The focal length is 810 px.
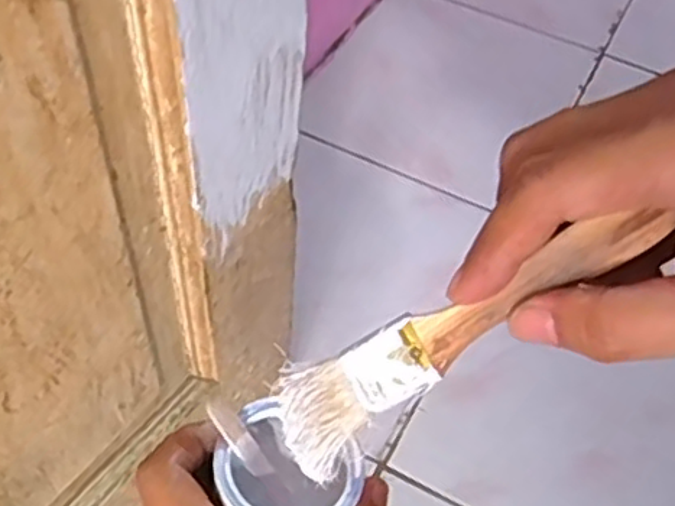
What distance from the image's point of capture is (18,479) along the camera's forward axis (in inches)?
15.23

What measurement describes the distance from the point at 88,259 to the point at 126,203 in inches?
1.17

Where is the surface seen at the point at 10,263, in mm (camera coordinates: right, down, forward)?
(-124, 4, 301)

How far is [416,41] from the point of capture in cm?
100.8

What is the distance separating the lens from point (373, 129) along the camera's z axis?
0.887 metres

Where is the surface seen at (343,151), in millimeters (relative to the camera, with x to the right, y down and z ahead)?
(6, -108, 864)

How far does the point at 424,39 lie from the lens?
1.012m

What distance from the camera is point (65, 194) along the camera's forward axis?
1.007 feet

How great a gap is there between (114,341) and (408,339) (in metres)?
0.186

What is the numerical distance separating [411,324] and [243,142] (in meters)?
0.159

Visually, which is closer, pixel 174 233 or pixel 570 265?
pixel 570 265

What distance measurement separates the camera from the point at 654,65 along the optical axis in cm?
100.6

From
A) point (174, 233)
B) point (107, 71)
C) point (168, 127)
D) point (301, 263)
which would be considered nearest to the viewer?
point (107, 71)

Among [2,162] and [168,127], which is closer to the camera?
[2,162]

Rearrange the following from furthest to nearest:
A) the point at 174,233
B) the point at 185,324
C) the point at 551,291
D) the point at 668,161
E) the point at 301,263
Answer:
the point at 301,263 → the point at 185,324 → the point at 174,233 → the point at 551,291 → the point at 668,161

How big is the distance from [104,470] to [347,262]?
0.364 metres

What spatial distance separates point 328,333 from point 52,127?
1.609 ft

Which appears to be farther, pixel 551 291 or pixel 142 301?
pixel 142 301

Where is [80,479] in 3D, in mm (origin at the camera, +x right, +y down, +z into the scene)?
(-148, 130, 454)

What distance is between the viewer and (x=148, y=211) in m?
0.370

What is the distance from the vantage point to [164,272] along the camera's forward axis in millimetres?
413

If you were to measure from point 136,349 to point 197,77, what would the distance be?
159 millimetres

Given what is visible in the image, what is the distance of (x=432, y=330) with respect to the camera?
26.3 centimetres
